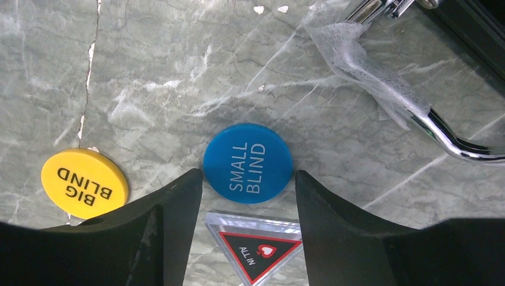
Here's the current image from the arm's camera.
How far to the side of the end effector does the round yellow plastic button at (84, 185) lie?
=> That's 98 mm left.
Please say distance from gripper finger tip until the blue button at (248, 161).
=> 10 mm in a straight line.
